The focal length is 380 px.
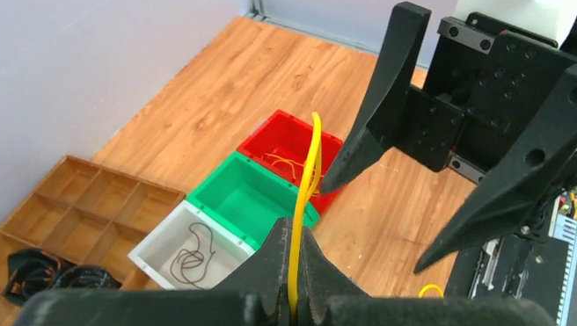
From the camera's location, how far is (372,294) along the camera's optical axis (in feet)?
1.880

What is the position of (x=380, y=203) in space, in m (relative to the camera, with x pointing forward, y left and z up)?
(0.669, -0.163, -0.072)

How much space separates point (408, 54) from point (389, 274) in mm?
450

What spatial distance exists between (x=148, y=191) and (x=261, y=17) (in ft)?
2.061

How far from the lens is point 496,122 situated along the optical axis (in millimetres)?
215

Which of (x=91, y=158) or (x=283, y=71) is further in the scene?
(x=283, y=71)

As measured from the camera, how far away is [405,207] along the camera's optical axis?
2.166 feet

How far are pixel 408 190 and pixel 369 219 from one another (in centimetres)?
9.4

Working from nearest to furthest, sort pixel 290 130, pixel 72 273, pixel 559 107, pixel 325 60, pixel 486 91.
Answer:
pixel 559 107 → pixel 486 91 → pixel 72 273 → pixel 290 130 → pixel 325 60

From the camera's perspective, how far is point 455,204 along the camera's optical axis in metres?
0.656

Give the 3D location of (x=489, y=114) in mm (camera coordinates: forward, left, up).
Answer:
(215, -115, 27)

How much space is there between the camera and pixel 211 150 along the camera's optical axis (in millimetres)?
769

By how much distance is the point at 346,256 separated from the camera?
614 millimetres

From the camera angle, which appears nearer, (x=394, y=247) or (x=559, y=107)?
(x=559, y=107)

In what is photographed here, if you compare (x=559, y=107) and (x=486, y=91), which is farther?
(x=486, y=91)

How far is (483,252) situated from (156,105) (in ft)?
2.357

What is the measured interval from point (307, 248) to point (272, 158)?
621 millimetres

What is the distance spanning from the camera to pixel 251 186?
27.37 inches

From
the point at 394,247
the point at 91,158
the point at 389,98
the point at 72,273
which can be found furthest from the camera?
the point at 91,158

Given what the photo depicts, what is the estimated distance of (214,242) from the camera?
621 millimetres

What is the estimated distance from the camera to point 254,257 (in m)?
0.104

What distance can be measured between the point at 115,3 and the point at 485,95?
0.702m

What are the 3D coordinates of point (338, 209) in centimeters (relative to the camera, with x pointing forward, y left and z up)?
(66.7, -8.8, -8.3)
